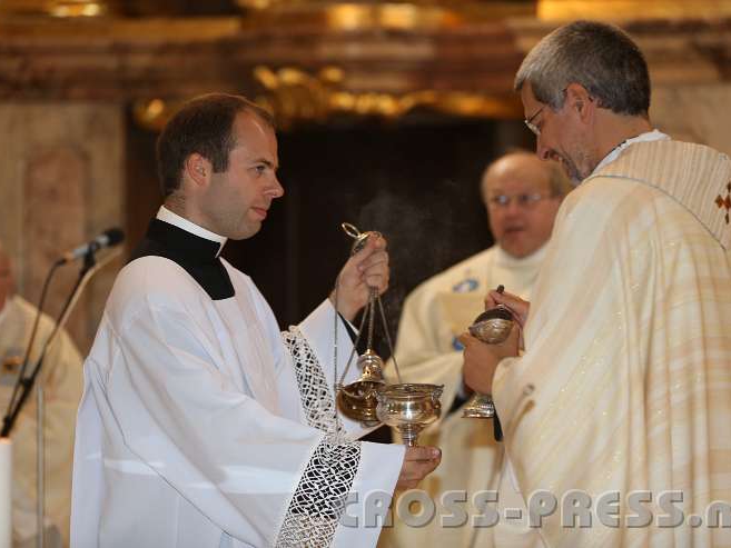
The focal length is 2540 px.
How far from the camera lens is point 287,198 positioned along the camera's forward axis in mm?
16410

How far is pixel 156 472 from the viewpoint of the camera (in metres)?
6.74

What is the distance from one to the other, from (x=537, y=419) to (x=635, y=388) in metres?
0.25

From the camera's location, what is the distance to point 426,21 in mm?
14506

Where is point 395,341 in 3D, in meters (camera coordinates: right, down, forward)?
(0.15, 0.34, 12.73)

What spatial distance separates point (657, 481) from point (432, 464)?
844 mm

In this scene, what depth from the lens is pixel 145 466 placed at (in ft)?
22.2

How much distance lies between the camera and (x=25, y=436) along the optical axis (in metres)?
12.6

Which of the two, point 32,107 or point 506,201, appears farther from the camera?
point 32,107

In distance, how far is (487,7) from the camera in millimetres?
15847

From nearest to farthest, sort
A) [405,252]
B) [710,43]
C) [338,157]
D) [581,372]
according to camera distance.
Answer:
1. [581,372]
2. [405,252]
3. [710,43]
4. [338,157]

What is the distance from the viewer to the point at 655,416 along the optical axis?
20.0ft

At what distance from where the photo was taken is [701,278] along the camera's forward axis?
20.4ft

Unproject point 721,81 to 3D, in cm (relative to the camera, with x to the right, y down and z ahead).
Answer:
(191, -103, 1357)

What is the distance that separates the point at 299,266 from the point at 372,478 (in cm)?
975

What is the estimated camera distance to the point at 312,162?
16456mm

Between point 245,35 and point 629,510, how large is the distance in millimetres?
8732

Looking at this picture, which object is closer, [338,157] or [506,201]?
[506,201]

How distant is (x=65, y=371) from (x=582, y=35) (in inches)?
269

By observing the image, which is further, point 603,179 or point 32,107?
point 32,107

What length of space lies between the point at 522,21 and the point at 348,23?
1.08 metres

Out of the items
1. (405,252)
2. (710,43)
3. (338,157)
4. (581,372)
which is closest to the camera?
(581,372)

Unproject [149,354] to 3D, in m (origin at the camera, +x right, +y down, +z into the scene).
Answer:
(-0.57, 0.21, 6.64)
